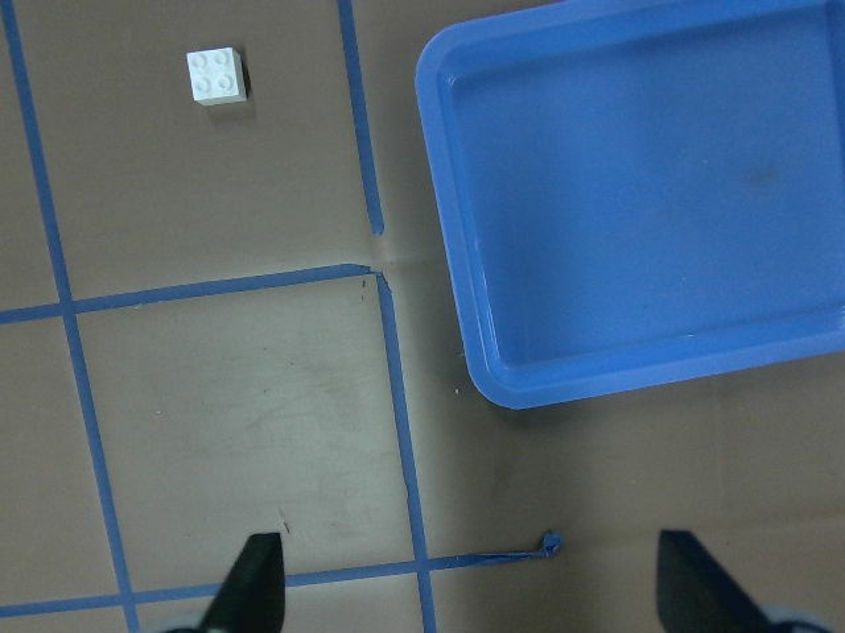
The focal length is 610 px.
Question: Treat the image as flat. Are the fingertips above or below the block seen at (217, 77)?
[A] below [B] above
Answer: [A] below

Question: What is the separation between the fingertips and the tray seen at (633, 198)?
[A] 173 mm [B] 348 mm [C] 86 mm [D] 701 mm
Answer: [B] 348 mm

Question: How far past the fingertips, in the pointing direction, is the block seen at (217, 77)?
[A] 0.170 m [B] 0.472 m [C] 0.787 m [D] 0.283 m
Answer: [D] 0.283 m

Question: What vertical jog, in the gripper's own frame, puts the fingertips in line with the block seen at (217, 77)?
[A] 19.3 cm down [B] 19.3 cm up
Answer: [B] 19.3 cm up

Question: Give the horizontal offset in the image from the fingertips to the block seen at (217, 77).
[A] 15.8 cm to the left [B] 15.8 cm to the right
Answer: [A] 15.8 cm to the left

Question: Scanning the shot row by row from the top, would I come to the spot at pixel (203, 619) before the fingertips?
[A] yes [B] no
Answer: [B] no

